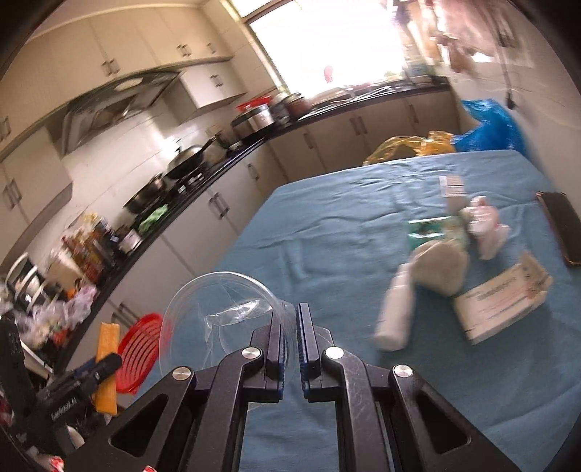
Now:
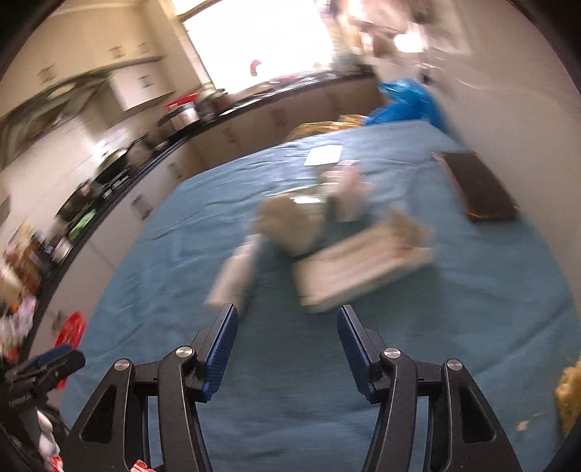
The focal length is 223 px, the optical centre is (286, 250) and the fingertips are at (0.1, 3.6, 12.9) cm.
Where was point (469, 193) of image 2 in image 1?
[565, 238]
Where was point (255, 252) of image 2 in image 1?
[412, 283]
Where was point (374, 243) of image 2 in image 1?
[511, 284]
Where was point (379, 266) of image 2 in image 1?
[516, 305]
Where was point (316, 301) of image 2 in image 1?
[477, 335]
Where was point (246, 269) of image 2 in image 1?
[411, 301]
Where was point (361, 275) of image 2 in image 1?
[505, 312]
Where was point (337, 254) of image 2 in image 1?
[487, 293]
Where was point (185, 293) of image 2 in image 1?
[326, 317]
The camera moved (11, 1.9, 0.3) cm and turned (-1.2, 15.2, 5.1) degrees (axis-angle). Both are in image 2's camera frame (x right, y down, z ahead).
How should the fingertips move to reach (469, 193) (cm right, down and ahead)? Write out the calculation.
Match in image 1: (565, 238)
Lens distortion: too large to triangulate
Depth ≈ 19.3 cm
Right of the camera ≈ 22.0 cm
Down from the camera ≈ -6.9 cm
From the fingertips = (right, down, depth) - fingertips = (22.0, -6.9, 19.3) - (0.1, 3.6, 12.9) = (21.9, -10.5, 6.4) cm
Between the fingers? no
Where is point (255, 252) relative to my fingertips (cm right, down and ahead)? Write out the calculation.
Match in image 1: (412, 283)
Lens distortion: too large to triangulate
Depth ≈ 23.4 cm
Right of the camera = (x - centre x) * depth / focal length = (255 - 286) * 23.4 / 223 = -3.3 cm
Down from the camera = (y - centre y) * depth / focal length = (252 - 250) * 23.4 / 223 = 0.2 cm
From the fingertips = (right, down, depth) - fingertips = (-3.3, 0.2, 23.4) - (0.1, 3.6, 12.9) = (-3.4, -3.4, 10.5) cm
Between the fingers? no
